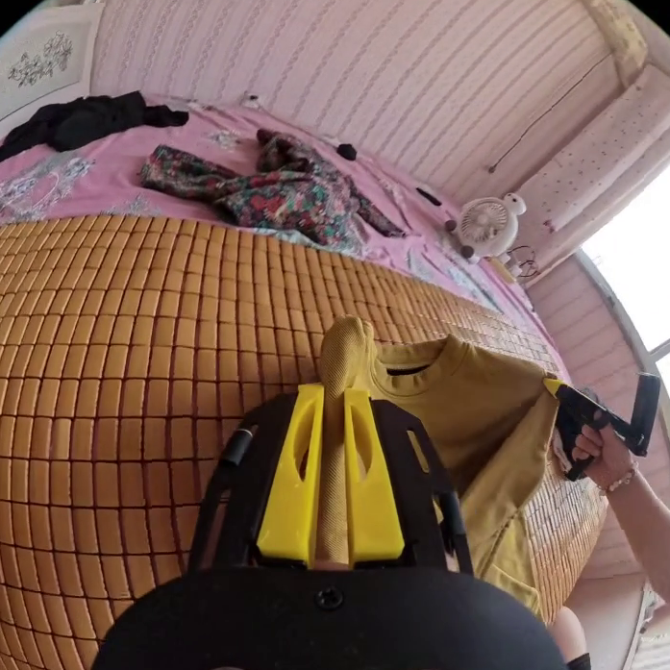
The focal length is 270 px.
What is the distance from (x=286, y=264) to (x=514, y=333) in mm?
782

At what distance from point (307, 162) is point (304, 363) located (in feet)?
1.34

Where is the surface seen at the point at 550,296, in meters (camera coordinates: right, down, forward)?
(1.418, -0.318, 1.464)

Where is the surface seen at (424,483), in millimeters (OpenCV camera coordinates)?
(27, 44, 70)

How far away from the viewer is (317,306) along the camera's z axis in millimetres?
413

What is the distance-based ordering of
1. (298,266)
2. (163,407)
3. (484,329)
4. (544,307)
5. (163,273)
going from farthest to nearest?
(544,307), (484,329), (298,266), (163,273), (163,407)

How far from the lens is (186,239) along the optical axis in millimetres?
365

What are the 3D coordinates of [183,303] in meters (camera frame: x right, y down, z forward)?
(-0.184, -0.044, 0.302)

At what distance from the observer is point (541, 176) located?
142.8 centimetres

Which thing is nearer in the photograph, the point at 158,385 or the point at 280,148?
the point at 158,385

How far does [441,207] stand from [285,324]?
1.29 meters

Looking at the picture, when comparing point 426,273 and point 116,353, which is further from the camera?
point 426,273

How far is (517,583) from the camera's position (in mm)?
246

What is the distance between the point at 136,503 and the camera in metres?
0.16

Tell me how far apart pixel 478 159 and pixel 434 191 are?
0.44 metres

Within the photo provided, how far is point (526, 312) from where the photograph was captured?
1.04 metres

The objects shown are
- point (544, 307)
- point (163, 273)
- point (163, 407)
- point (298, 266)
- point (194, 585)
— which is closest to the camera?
point (194, 585)

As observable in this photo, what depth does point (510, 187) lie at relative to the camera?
5.353ft

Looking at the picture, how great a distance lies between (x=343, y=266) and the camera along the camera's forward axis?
0.51 metres

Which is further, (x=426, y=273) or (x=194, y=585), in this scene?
(x=426, y=273)

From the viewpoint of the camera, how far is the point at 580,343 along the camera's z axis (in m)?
1.26

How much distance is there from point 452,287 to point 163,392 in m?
0.72

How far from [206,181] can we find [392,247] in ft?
1.47
